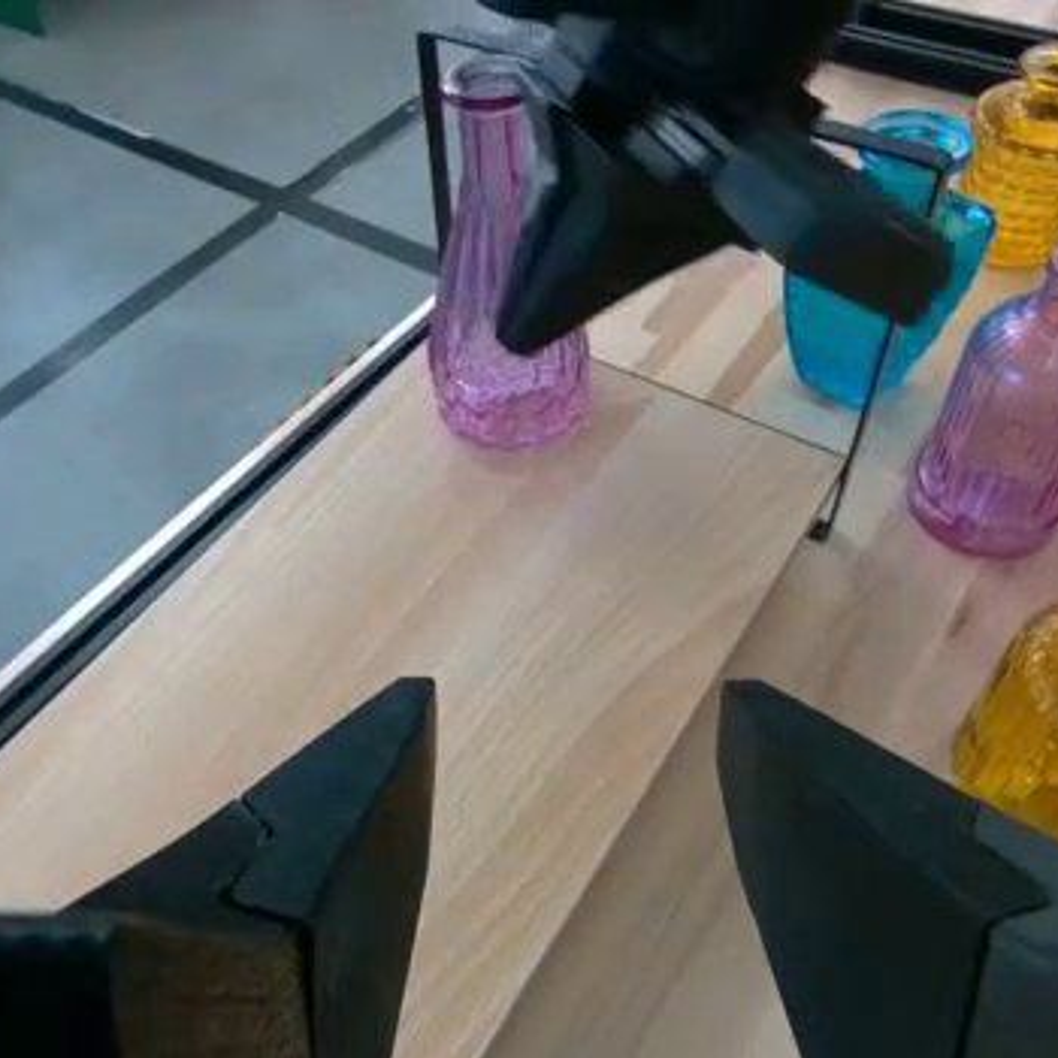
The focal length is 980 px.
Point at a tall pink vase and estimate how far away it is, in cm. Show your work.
Location: (512, 397)
Edges: (509, 61), (509, 445)
Apparent size = 445 - 61 = 384 px
Actual size ≈ 14.9 cm
Distance = focal length * actual size / apparent size = 980 * 14.9 / 384 = 38.0 cm
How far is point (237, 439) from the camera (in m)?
1.72
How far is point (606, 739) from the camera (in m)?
0.33
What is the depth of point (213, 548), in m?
0.39
